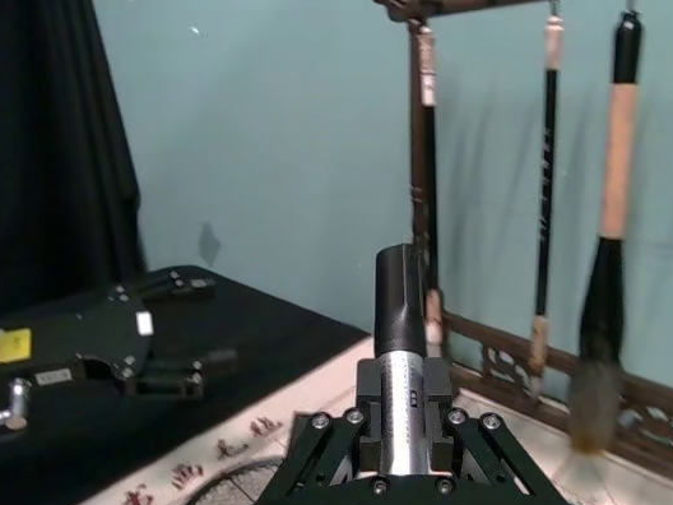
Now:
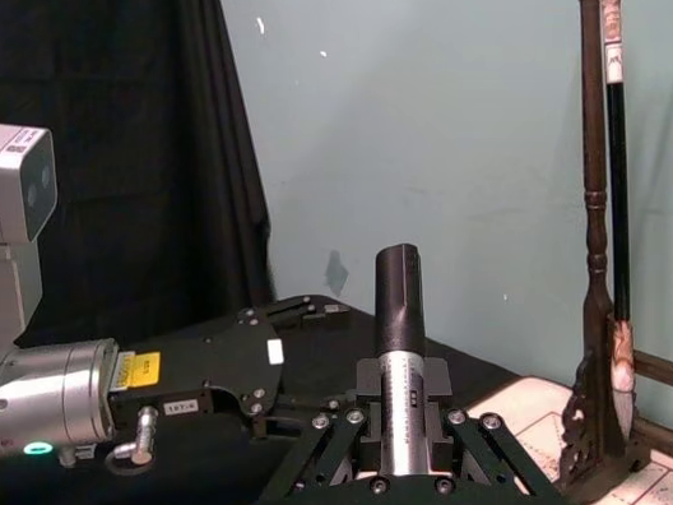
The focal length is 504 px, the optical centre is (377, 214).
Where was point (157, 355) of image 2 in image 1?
[27, 332]
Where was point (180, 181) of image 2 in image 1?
[37, 148]
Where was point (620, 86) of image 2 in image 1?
[432, 109]
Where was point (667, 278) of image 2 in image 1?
[480, 253]
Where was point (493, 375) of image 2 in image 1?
[350, 335]
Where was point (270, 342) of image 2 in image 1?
[140, 315]
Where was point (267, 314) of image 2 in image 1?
[136, 290]
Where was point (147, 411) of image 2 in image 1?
[19, 382]
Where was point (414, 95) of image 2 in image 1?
[282, 81]
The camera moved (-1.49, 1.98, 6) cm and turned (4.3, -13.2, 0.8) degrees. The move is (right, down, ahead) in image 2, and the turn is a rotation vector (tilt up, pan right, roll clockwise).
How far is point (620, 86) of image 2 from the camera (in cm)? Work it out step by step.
Match in image 1: (432, 109)
Lens distortion: small
With the camera's turn undone = (432, 109) rotated by (-4.3, 13.2, -0.8) degrees = (552, 142)
Shift in x = 552 - 620 = -68 px
Pixels from centre = 552 - 377 = 175 px
Depth = (focal length × move right - pixels from centre × move ahead) / shift = (504 × (-1.49) - 175 × 6) / (-68) = (-750.96 - 1050) / (-68) = -1800.96 / (-68) = 26.5 cm
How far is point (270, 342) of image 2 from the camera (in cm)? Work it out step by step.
Match in image 1: (140, 315)
Lens distortion: small
With the camera's turn undone = (140, 315) rotated by (-4.3, 13.2, -0.8) degrees = (269, 348)
Shift in y = 348 - 342 = 6 px, too small to triangulate
Estimated depth ≈ 30.6 cm
